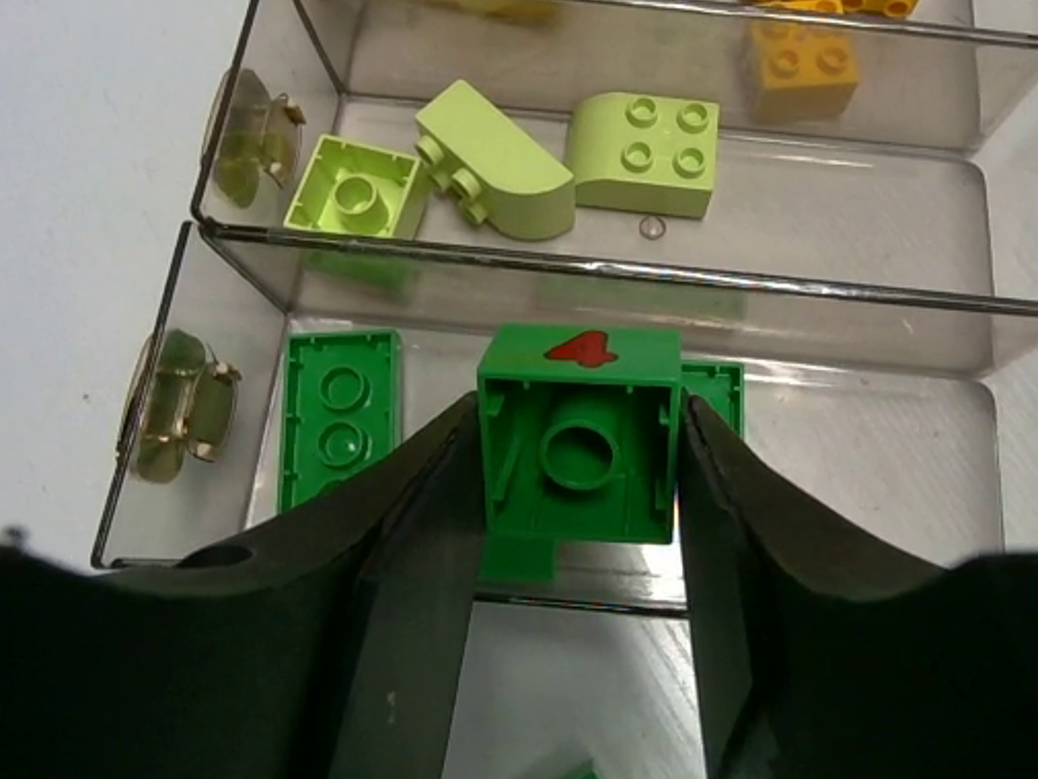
Tap the green brick at x=642, y=153 on its right side, camera view. Does the green brick at x=642, y=153 end up closer or farther, relative to the dark green lego at x=340, y=375?
closer
When the green brick at x=642, y=153 is spotted after the dark green lego at x=340, y=375 during a straight side-to-side glance across the photo, toward which side, left or right, is the glance moving?
right
Using top-left origin pixel coordinates, which of the dark green lego at x=340, y=375 or the green brick at x=642, y=153 has the maximum vertical coordinate?
the dark green lego
Scanning upward from the bottom edge of the image, which of the green brick at x=642, y=153 or the dark green lego at x=340, y=375 do you hit first?
the dark green lego
